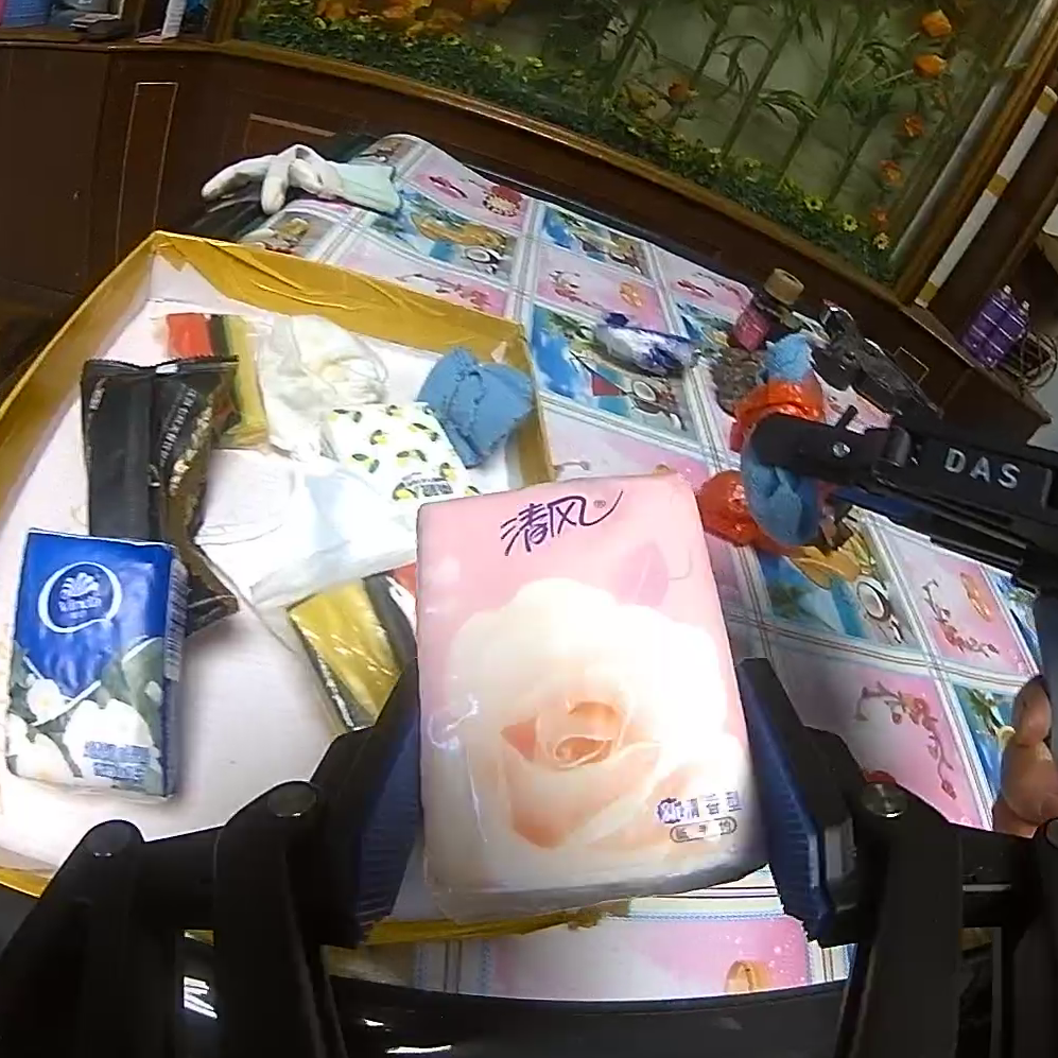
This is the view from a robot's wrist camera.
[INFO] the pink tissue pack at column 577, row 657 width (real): 0.051 metres
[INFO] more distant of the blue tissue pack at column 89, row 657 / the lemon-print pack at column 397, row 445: The lemon-print pack
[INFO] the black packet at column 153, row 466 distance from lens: 0.194 metres
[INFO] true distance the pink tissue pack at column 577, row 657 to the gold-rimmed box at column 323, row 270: 0.308 metres
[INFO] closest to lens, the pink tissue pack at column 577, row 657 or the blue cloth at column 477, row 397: The pink tissue pack
